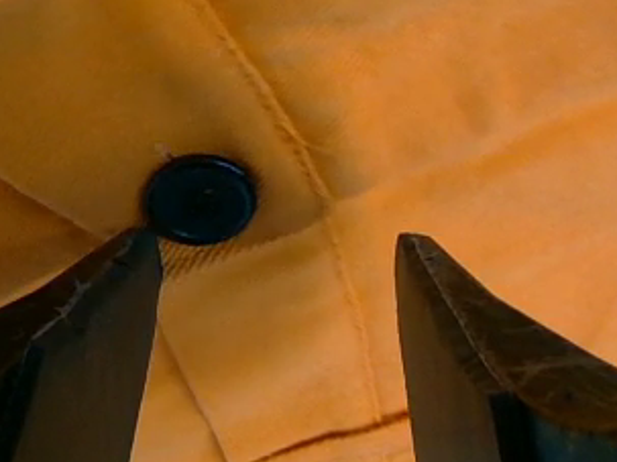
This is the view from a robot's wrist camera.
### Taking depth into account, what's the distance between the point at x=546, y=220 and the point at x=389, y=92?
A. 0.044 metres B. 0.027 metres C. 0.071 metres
C

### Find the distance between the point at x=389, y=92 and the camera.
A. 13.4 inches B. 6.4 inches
B

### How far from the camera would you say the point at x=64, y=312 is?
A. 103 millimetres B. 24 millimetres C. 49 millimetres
A

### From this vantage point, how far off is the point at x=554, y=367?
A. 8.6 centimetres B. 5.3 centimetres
A

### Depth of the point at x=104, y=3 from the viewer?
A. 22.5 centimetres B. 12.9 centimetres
B

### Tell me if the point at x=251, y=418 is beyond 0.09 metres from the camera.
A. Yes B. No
A

